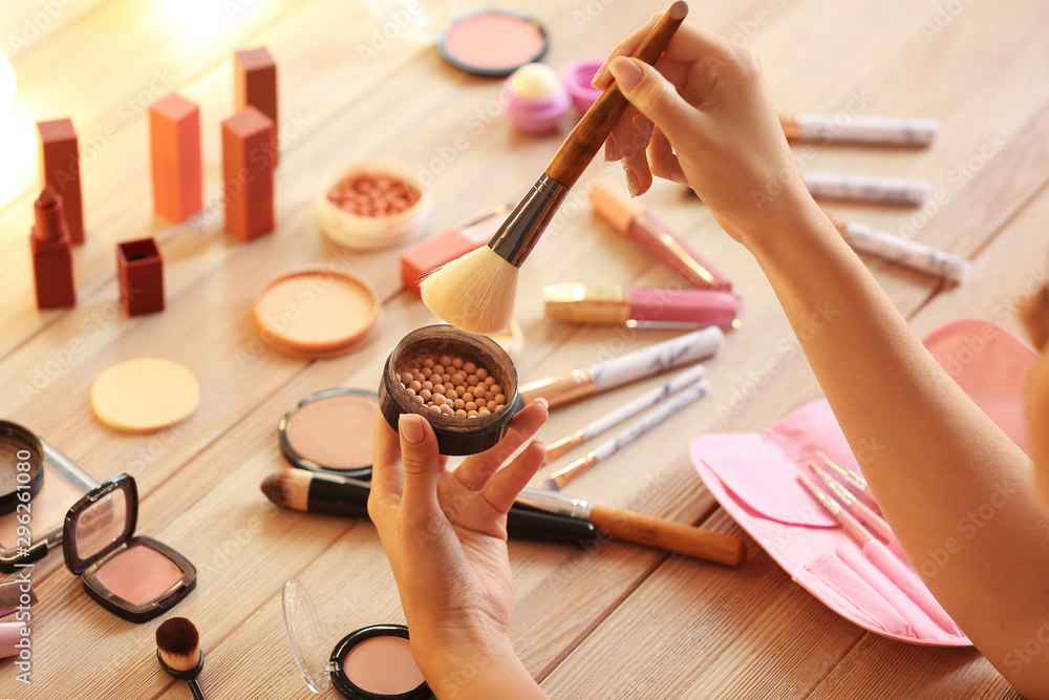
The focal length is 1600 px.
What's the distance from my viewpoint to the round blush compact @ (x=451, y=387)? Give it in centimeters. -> Around 73.8 cm
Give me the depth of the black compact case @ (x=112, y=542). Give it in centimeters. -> Around 76.3 cm
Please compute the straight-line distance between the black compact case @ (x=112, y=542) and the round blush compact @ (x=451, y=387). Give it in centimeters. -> Around 18.1 cm
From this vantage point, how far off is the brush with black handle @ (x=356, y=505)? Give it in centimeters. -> Around 79.4 cm
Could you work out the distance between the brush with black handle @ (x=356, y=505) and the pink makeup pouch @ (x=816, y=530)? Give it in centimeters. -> Around 23.1 cm
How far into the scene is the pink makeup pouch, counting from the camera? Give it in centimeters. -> Around 80.2 cm
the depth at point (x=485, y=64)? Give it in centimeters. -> Around 110.3 cm
